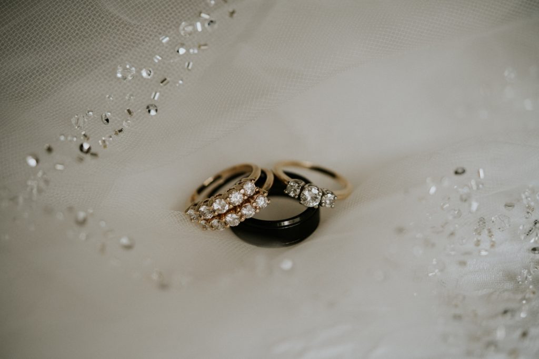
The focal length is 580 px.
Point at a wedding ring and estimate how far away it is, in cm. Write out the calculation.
Pixel: (279, 226)
Opposite edges: (241, 238), (319, 209)
Apparent size = √((319 − 241)² + (238 − 209)²) = 83 px
Actual size ≈ 2.0 cm
Distance = focal length × actual size ÷ apparent size = 580 × 2.0 ÷ 83 = 14.0 cm
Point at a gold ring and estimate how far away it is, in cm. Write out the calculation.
Pixel: (230, 198)
Opposite edges: (189, 217), (272, 175)
Apparent size = √((272 − 189)² + (217 − 175)²) = 93 px
Actual size ≈ 2.3 cm
Distance = focal length × actual size ÷ apparent size = 580 × 2.3 ÷ 93 = 14.3 cm
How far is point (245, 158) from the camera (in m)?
0.163
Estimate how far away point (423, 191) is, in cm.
13.4
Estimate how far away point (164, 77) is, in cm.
13.3
